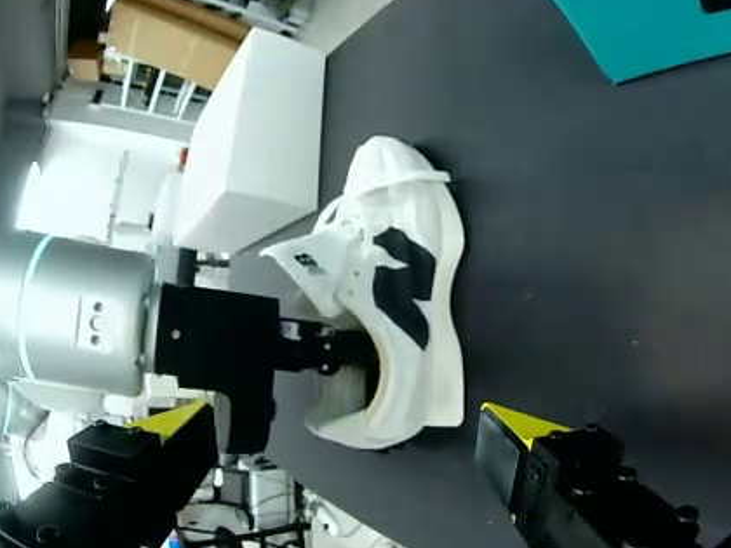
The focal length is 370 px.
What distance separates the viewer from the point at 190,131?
14.391 feet

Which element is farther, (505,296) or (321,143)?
(321,143)

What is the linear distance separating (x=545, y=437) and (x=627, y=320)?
180mm

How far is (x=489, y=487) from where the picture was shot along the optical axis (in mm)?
253

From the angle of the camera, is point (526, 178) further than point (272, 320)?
Yes

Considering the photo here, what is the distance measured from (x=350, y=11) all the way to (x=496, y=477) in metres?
2.79

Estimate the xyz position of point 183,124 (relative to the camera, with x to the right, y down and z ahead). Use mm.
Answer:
(-2462, -2067, 4310)

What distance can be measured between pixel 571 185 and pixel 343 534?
1.87 m

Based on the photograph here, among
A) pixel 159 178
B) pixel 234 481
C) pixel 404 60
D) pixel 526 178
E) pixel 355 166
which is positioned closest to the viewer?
pixel 526 178

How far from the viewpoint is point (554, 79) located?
0.813 feet

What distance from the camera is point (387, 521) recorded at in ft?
1.09

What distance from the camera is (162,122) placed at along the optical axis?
4121 millimetres

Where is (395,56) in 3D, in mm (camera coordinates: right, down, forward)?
(42, -283, 420)

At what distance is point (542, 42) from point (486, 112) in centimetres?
9.0

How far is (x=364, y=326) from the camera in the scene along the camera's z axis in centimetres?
26.1

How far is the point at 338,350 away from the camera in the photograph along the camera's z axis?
0.860 ft

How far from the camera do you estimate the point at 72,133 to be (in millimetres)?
3397

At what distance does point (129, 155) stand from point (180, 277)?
11.836 feet

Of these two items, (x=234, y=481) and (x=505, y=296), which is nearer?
(x=505, y=296)

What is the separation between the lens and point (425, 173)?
0.996 feet

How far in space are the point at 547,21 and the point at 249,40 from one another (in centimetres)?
44.7

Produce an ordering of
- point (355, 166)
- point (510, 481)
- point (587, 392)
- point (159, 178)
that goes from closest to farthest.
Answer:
point (510, 481) → point (587, 392) → point (355, 166) → point (159, 178)

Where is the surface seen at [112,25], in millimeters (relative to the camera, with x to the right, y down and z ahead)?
(-2218, -2253, 2131)
